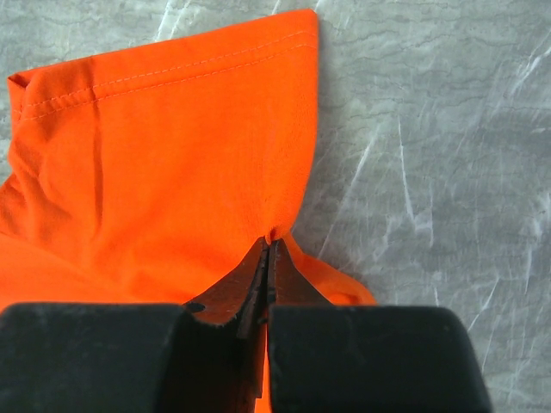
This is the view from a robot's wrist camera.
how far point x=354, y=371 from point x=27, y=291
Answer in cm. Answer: 22.7 centimeters
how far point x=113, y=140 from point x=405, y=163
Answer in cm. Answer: 14.6 centimeters
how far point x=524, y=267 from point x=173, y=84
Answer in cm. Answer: 20.1 centimeters
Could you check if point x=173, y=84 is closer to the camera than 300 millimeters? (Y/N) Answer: Y
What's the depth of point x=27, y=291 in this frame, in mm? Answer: 193 millimeters
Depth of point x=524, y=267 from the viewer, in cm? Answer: 17.5 centimeters
